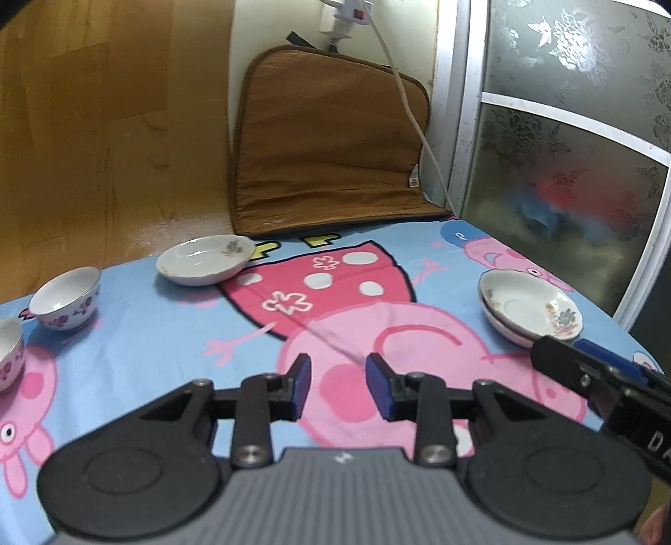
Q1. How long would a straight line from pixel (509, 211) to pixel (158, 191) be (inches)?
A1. 24.6

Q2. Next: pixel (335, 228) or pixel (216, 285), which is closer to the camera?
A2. pixel (216, 285)

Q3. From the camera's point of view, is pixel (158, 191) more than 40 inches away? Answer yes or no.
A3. No

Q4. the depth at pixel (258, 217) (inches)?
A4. 17.7

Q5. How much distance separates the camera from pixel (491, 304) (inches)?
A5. 9.8

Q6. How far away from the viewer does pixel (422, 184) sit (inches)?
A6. 24.9

